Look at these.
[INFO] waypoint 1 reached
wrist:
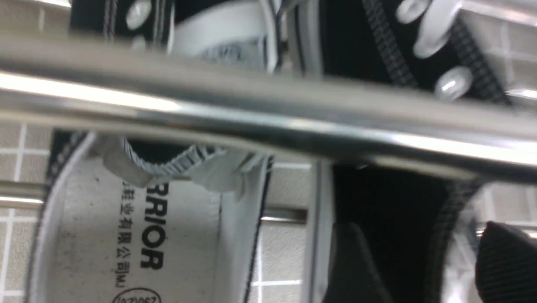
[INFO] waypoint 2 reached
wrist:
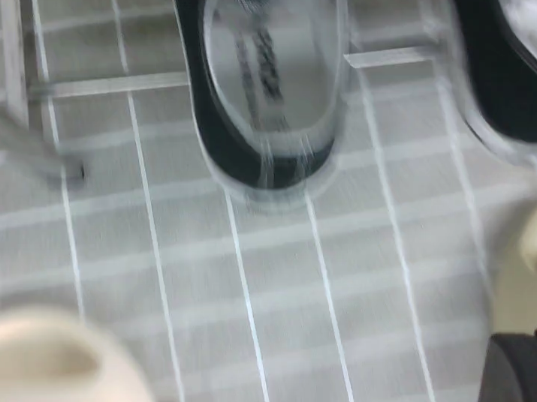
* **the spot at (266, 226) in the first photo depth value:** 25.2cm
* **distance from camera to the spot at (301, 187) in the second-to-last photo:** 27.2cm
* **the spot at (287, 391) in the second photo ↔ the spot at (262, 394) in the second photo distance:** 1.5cm
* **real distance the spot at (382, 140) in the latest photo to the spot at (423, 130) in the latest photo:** 2.7cm
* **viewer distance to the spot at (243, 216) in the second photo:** 40.8cm
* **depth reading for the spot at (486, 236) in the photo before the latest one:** 10.9cm
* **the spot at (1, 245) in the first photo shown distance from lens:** 20.7cm
